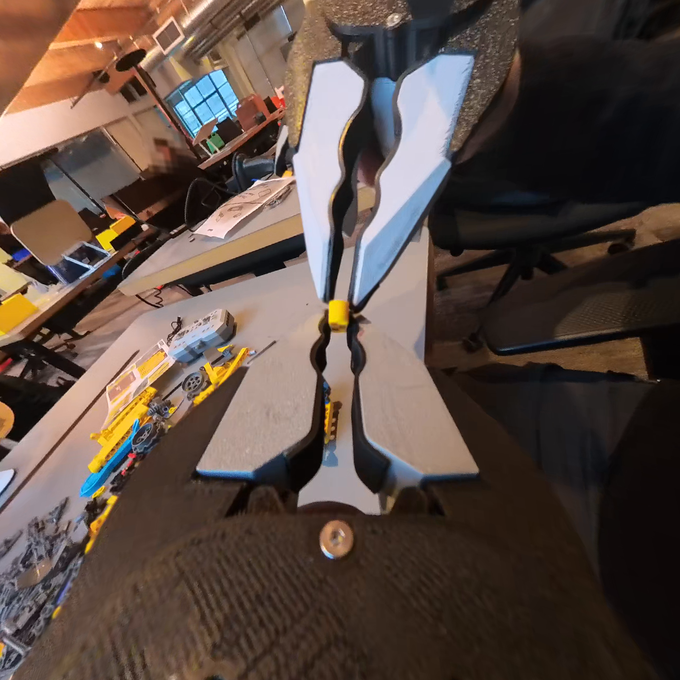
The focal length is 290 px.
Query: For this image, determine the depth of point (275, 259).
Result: around 57.6 cm
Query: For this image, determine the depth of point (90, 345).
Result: around 319.1 cm
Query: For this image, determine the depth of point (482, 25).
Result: around 10.6 cm
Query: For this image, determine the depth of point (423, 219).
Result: around 11.4 cm
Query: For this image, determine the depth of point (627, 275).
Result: around 26.4 cm
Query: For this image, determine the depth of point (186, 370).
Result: around 44.1 cm
